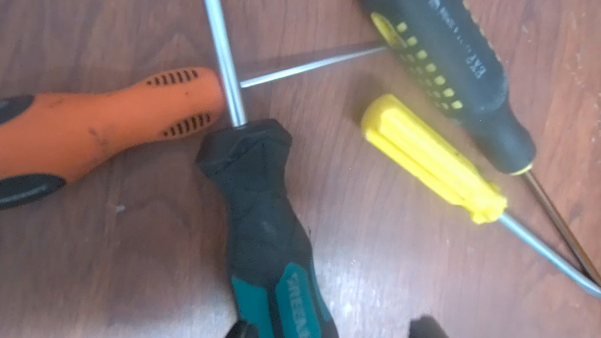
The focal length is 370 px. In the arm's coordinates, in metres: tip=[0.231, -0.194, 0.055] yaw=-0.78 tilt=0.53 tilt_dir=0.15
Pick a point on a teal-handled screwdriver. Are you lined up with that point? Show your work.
Teal-handled screwdriver: pixel (274, 267)
Where the gripper would land: (317, 297)
Offset right in the picture: about -0.013 m
Offset up in the picture: about 0.011 m
Picture right, in the arm's axes = (cos(yaw), sin(yaw)) = (cos(-0.78), sin(-0.78)) = (0.711, -0.703)
Picture up, in the arm's axes = (-sin(yaw), cos(yaw)) = (0.703, 0.711)
Move = offset right * picture right + offset up * picture up = -0.013 * (0.711, -0.703) + 0.011 * (0.703, 0.711) = (-0.002, 0.017) m
Target = tip + move = (0.231, -0.194) + (-0.002, 0.017) = (0.229, -0.177) m
Distance to move = sqrt((-0.002)^2 + 0.017^2) = 0.017 m
Lined up (within 0.02 m)? 0.017 < 0.02, so yes
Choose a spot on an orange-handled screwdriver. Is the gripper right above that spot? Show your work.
Orange-handled screwdriver: pixel (47, 149)
Where the gripper would land: (317, 297)
Offset right in the picture: about -0.068 m
Offset up in the picture: about 0.045 m
Picture right, in the arm's axes = (cos(yaw), sin(yaw)) = (cos(-0.78), sin(-0.78)) = (0.711, -0.703)
Picture up, in the arm's axes = (-sin(yaw), cos(yaw)) = (0.703, 0.711)
Move = offset right * picture right + offset up * picture up = -0.068 * (0.711, -0.703) + 0.045 * (0.703, 0.711) = (-0.017, 0.080) m
Target = tip + move = (0.231, -0.194) + (-0.017, 0.080) = (0.214, -0.114) m
Distance to move = sqrt((-0.017)^2 + 0.080^2) = 0.082 m
Lined up (within 0.02 m)? 0.082 >= 0.02, so no
